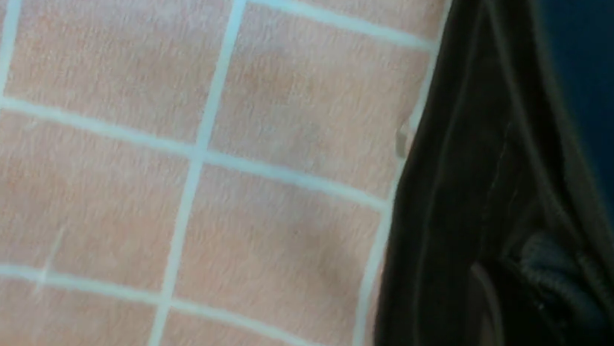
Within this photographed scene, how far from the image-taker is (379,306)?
0.163 metres

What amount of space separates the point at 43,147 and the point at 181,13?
44 mm

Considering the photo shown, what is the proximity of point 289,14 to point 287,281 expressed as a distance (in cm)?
6.4

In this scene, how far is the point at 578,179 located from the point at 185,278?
90 mm

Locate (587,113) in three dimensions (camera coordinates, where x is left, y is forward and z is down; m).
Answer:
(-0.065, 0.158, -0.014)

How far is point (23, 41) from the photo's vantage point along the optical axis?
0.150m

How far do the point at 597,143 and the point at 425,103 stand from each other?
0.041 metres

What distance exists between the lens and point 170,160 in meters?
0.157

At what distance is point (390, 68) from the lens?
0.157m

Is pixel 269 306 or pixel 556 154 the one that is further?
pixel 269 306

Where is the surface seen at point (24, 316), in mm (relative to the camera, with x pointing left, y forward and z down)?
(67, 161, 34)

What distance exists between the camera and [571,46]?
156mm

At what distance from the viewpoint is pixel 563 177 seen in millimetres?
135

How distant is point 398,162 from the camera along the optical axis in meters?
0.161

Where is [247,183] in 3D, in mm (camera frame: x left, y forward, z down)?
(14, 159, 2)

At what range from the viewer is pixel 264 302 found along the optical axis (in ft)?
0.540

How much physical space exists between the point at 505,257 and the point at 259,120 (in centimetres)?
6.4

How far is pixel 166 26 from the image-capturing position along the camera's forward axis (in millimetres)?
151
